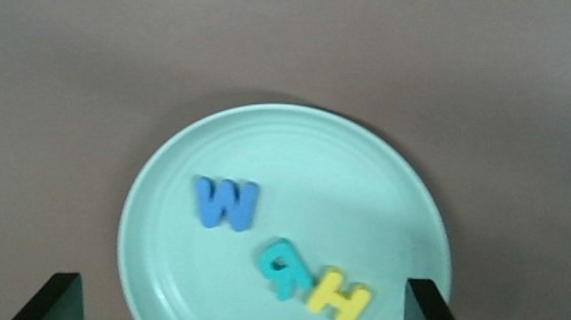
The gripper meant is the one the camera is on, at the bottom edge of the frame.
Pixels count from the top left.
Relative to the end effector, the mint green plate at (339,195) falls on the right.
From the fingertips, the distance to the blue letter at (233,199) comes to 0.177m.
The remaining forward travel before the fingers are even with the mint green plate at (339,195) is 0.171m.
